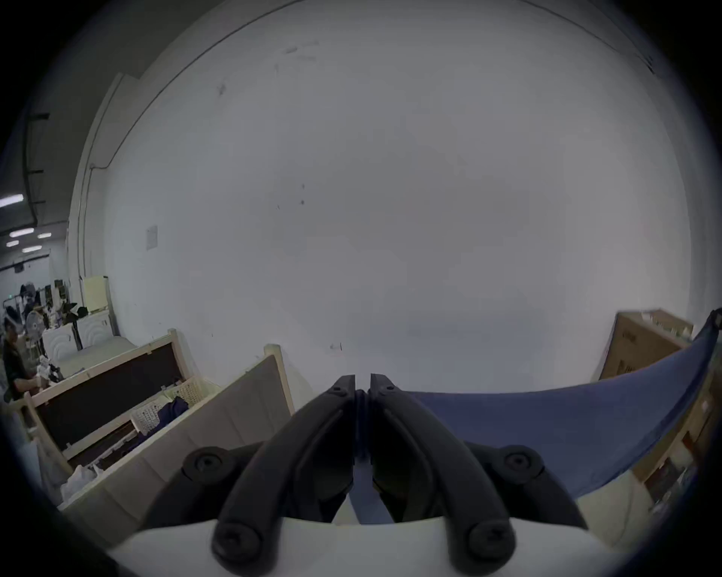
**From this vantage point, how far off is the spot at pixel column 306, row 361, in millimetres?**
About 830 mm

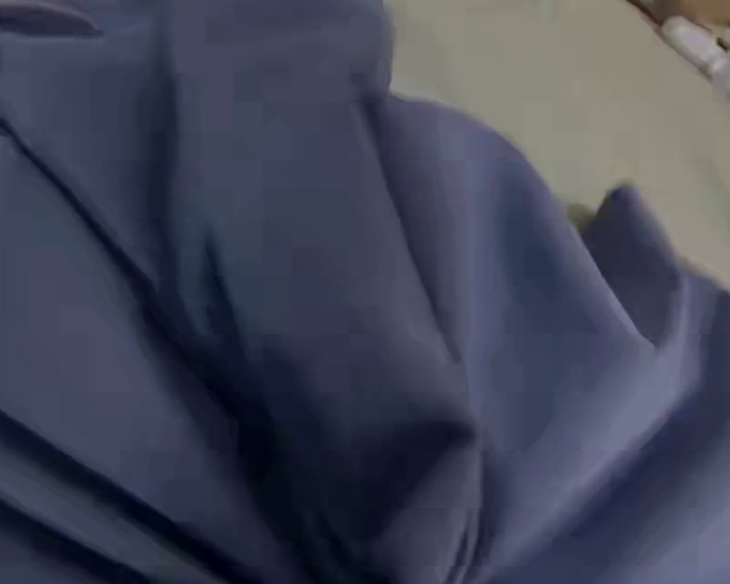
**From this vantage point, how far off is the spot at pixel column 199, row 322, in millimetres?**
About 113 mm

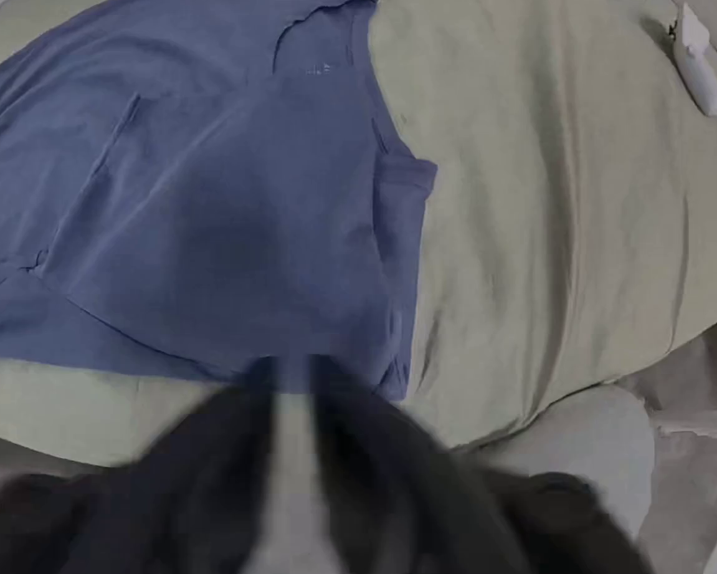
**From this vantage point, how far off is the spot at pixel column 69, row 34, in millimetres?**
About 269 mm

